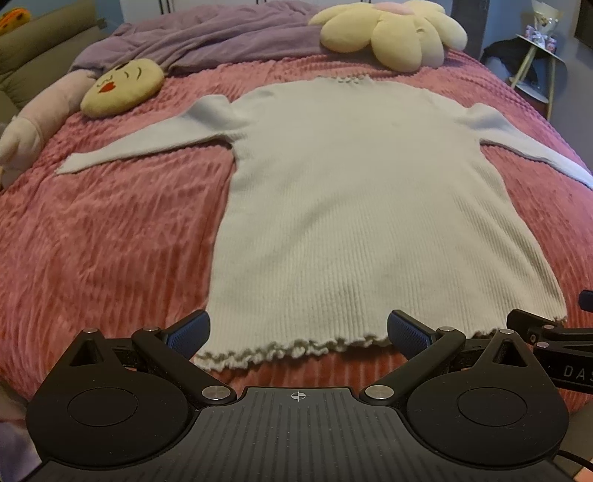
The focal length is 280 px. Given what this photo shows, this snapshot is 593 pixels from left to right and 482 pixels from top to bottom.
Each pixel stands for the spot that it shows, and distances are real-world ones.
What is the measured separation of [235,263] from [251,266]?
1.7cm

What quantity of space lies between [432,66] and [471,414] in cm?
88.4

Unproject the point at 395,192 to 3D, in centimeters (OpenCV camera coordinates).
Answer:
(11.3, -6.1, 30.3)

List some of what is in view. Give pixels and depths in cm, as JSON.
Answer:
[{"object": "pink bedspread", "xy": [111, 241], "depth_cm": 28.5}]

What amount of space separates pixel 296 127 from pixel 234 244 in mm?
226

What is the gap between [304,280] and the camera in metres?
0.241

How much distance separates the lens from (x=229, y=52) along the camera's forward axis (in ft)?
2.152

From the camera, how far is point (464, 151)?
1.172 feet

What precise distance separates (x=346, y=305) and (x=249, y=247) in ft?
0.369

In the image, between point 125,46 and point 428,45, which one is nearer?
point 428,45

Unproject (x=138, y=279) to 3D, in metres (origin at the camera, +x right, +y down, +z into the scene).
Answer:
(-0.167, 0.037, 0.258)

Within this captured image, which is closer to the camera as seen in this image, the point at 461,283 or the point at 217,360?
the point at 217,360

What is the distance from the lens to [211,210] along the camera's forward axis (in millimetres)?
308

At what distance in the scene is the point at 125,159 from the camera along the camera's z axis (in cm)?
40.0

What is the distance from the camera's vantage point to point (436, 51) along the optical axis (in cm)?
59.4

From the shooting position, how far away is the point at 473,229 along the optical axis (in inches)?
10.58

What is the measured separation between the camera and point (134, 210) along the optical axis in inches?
12.43

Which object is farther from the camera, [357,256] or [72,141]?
[72,141]
